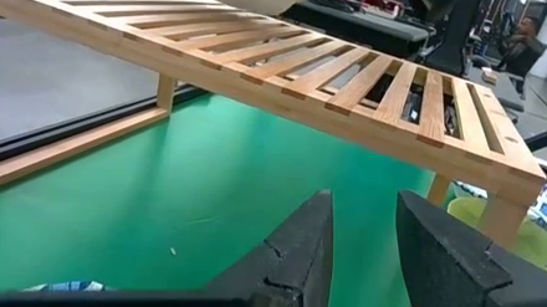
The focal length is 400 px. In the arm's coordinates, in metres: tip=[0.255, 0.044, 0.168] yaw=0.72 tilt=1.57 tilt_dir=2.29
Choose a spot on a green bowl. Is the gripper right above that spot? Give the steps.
Green bowl: at (537, 249)
Going straight down, the gripper lands: below the picture
Error right in the picture: about 0.252 m
Error up in the picture: about 0.252 m
Picture right, in the arm's axes = (cos(yaw), sin(yaw)) = (cos(0.72), sin(0.72)) = (0.752, 0.659)
Picture up, in the arm's axes = (-sin(yaw), cos(yaw)) = (-0.659, 0.752)
Move = error right * picture right + error up * picture up = 0.252 * (0.752, 0.659) + 0.252 * (-0.659, 0.752) = (0.023, 0.356) m
Goal = tip + move = (0.255, 0.044) + (0.023, 0.356) = (0.278, 0.400) m
Length of the move = sqrt(0.023^2 + 0.356^2) = 0.357 m
Lined up (within 0.02 m)? 0.357 >= 0.02, so no
